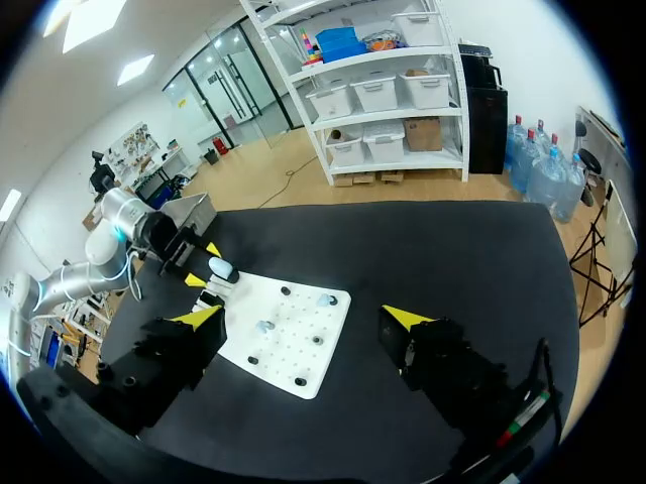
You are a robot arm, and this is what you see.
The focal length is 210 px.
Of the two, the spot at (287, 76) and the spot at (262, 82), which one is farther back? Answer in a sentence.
Comparing the spot at (287, 76) with the spot at (262, 82), the object at greater depth is the spot at (262, 82).
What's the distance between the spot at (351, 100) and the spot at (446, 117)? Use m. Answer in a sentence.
In the real scene, the spot at (351, 100) and the spot at (446, 117) are separated by 0.877 meters, point to point.
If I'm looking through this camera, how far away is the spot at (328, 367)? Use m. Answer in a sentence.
From where the picture was taken, the spot at (328, 367) is about 0.231 meters away.
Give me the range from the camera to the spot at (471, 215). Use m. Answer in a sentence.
The range from the camera to the spot at (471, 215) is 0.287 meters.
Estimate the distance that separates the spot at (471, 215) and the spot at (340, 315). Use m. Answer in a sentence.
A straight line from the spot at (471, 215) to the spot at (340, 315) would be 0.275 meters long.
